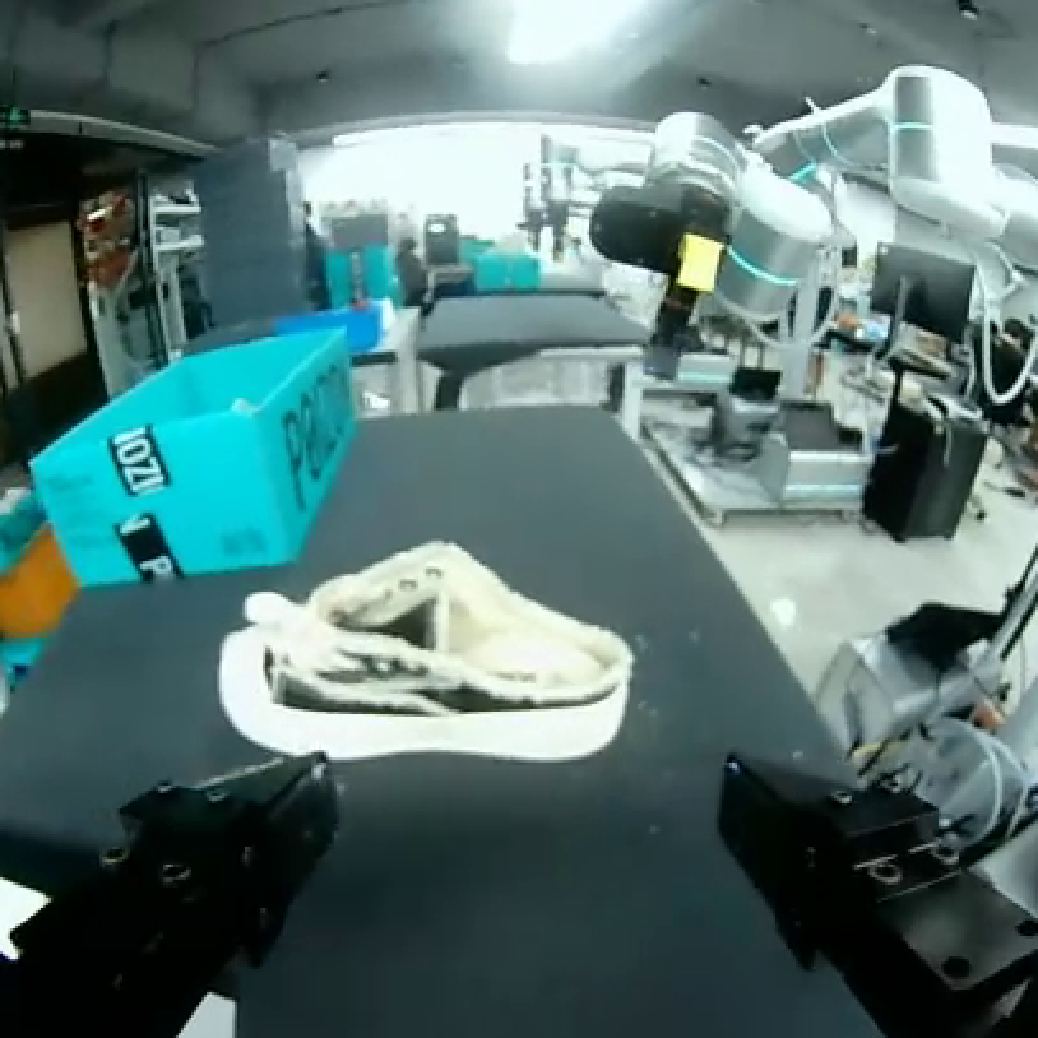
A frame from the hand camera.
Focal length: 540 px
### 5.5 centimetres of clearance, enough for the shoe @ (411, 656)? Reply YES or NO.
NO

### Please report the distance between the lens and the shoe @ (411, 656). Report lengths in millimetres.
262

